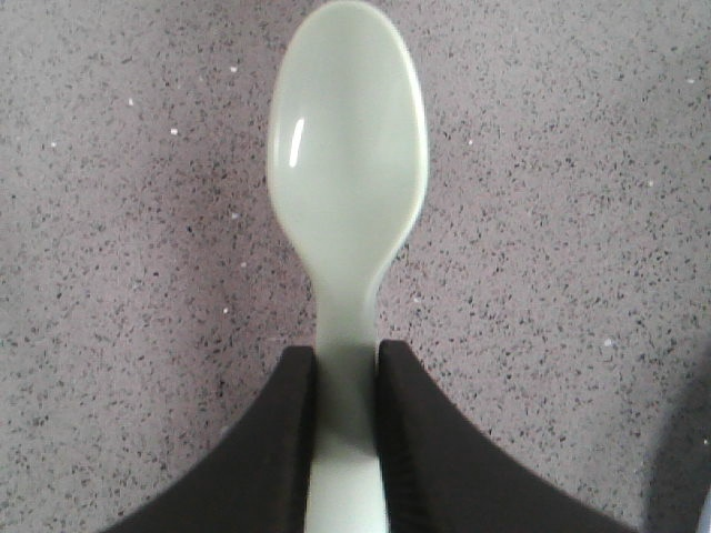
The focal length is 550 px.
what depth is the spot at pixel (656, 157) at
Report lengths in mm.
278 mm.
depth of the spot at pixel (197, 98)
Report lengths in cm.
27.1 cm.
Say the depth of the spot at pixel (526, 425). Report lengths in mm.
252 mm.
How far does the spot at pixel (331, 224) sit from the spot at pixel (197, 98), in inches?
7.0 in.
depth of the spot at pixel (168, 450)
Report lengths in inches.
9.6 in.
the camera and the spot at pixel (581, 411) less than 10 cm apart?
No.
